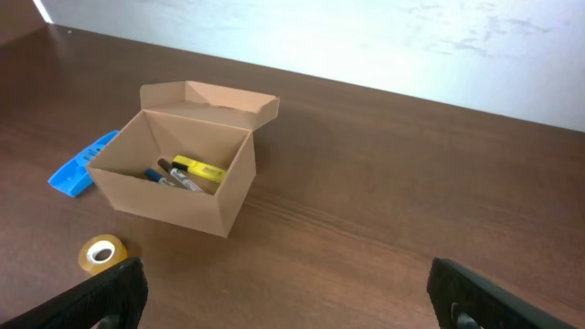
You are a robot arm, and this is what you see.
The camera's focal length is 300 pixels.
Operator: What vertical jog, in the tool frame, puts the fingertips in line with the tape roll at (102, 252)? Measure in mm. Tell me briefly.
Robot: It's 216 millimetres down.
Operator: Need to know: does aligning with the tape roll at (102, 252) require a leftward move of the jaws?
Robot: Yes
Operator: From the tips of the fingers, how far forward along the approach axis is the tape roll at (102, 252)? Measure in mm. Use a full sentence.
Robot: In the gripper's forward direction, the gap from the tips to the tape roll at (102, 252) measures 252 millimetres.
